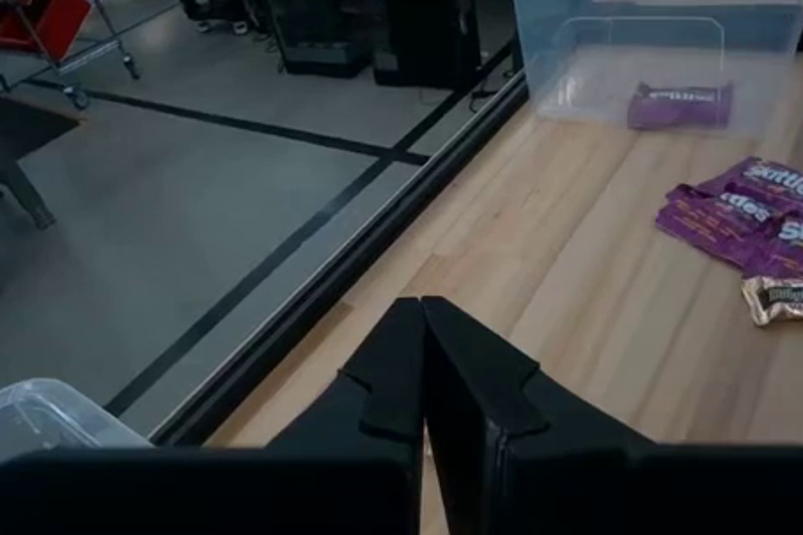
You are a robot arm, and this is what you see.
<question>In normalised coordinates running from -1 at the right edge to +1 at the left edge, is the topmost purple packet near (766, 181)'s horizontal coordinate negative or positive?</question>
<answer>negative</answer>
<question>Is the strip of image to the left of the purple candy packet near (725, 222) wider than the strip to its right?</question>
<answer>yes</answer>
